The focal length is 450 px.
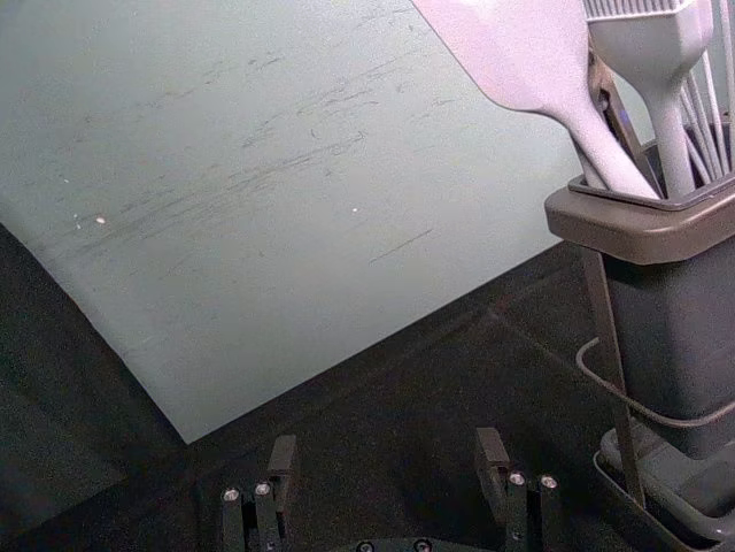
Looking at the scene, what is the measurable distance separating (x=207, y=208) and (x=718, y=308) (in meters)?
0.593

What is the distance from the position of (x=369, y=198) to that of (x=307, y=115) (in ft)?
0.505

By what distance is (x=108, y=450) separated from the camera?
58.7 centimetres

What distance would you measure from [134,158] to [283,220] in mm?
209

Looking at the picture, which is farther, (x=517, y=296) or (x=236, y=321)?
(x=236, y=321)

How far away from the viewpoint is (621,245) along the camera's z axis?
0.490ft

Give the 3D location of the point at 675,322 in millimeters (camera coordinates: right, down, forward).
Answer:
(110, 19, 160)

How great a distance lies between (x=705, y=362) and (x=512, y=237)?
2.240 ft

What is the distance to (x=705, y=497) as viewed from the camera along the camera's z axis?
0.207m

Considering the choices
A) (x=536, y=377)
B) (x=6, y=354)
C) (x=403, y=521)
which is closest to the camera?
(x=403, y=521)

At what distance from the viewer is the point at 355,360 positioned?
435 mm

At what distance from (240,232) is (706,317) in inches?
23.05

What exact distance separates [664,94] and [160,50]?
583mm

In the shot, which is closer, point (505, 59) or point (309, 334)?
point (505, 59)

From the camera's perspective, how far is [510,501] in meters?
0.141

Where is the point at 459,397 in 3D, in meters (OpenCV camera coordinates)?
(0.070, 0.099, 0.349)

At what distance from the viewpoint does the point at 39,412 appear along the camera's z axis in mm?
533

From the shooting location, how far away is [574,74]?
0.153 meters

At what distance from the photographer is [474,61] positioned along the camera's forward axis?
14.9 centimetres

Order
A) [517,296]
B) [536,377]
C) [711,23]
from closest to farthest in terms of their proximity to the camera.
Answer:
[711,23] → [536,377] → [517,296]

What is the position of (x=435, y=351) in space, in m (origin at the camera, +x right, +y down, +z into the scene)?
(0.059, 0.073, 0.405)

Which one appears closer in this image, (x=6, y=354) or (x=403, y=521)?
(x=403, y=521)

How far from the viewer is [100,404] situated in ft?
1.907
